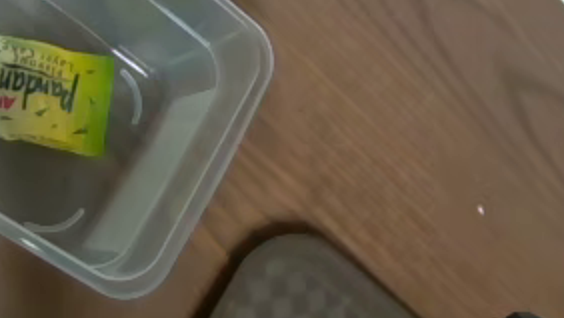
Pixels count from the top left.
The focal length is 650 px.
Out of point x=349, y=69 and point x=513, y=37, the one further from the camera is point x=513, y=37.
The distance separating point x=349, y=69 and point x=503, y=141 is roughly 5.8 inches.
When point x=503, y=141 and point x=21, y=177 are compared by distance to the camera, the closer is point x=21, y=177.
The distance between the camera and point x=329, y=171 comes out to 16.7 inches.
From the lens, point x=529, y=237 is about 20.4 inches away.
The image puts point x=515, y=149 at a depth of 20.5 inches.
